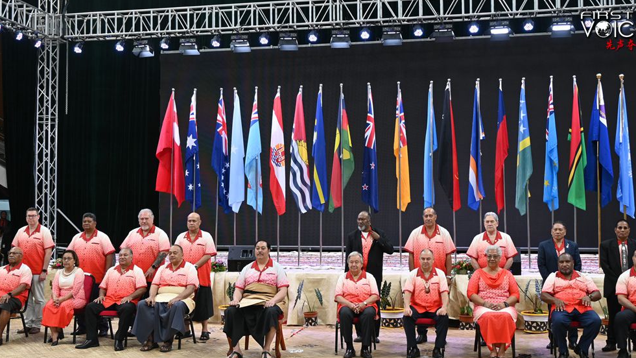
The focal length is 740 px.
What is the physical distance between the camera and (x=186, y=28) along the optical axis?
13.7 meters

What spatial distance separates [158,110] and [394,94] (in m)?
5.51

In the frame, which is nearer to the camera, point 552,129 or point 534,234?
point 552,129

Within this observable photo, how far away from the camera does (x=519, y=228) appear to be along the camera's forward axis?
1420 centimetres

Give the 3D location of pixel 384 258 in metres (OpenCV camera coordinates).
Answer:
(1.18, 1.42, 13.31)

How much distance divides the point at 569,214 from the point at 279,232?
5.69 metres

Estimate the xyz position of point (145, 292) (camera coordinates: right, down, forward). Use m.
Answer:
(-2.03, 1.33, 8.72)

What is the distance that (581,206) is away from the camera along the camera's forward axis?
1091 cm

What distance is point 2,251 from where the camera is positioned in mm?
15981

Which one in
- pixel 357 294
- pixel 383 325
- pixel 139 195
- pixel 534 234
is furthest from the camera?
pixel 139 195

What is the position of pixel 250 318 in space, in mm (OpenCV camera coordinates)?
(-719, 1489, 7909)

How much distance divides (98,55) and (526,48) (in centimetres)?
949

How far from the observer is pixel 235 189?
476 inches

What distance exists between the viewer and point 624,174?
1091cm

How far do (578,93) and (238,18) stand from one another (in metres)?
6.62

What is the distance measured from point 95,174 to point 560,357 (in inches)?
486

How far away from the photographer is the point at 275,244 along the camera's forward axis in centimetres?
1536

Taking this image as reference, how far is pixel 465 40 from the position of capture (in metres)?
14.6

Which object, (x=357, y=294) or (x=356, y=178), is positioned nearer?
(x=357, y=294)

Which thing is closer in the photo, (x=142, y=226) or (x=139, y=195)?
(x=142, y=226)

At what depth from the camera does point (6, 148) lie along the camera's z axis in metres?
17.3

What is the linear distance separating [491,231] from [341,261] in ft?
14.4

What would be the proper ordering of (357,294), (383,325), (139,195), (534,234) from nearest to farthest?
(357,294), (383,325), (534,234), (139,195)
